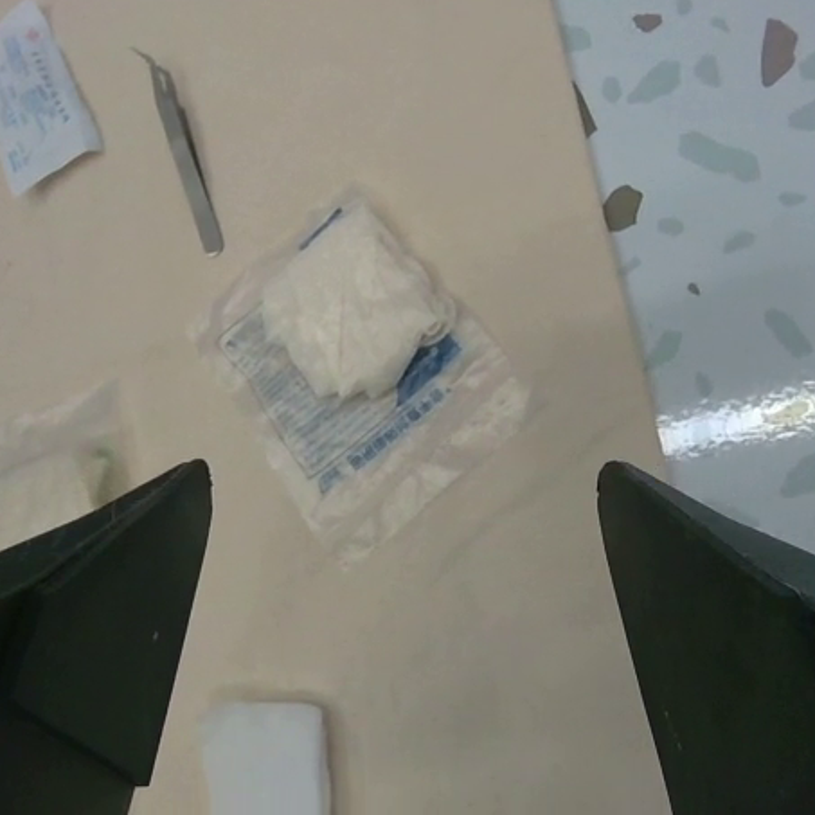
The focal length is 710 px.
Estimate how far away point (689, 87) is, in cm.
26.9
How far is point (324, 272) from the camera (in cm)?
28.8
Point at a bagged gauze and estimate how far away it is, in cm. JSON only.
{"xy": [353, 306], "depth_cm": 28.2}
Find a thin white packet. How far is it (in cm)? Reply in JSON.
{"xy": [18, 72], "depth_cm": 37.7}
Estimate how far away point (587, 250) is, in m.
0.267
